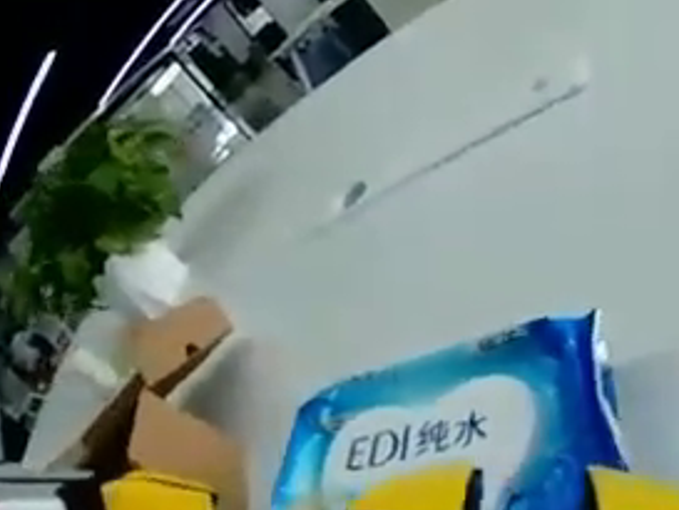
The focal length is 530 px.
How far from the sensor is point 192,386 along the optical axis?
1.752 ft

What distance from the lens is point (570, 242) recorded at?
0.26m

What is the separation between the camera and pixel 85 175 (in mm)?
715

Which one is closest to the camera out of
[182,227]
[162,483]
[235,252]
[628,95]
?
[162,483]

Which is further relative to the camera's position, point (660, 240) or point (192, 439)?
point (192, 439)

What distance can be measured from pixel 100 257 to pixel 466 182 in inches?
22.14

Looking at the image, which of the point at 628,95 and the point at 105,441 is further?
the point at 105,441

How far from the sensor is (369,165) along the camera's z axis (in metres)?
0.55

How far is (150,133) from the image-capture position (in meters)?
0.77

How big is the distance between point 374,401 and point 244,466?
17.4 cm

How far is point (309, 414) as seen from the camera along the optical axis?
0.884 ft

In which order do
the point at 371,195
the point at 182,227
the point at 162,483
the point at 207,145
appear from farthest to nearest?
the point at 207,145, the point at 182,227, the point at 371,195, the point at 162,483

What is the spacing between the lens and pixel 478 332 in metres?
0.27

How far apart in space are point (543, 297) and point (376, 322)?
0.13 metres

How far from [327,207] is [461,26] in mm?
352

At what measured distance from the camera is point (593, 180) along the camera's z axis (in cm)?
27.4

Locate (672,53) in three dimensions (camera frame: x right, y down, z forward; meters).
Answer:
(0.225, -0.145, 0.293)

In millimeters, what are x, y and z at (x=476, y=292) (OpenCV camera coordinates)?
(78, 22, 291)

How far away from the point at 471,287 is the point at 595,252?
0.08 meters

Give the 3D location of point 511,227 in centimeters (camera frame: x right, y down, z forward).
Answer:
(10.4, -1.6, 30.6)

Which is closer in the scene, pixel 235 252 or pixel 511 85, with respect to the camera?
pixel 511 85

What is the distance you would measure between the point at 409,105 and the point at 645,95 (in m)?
0.34

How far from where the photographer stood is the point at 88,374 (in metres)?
0.83
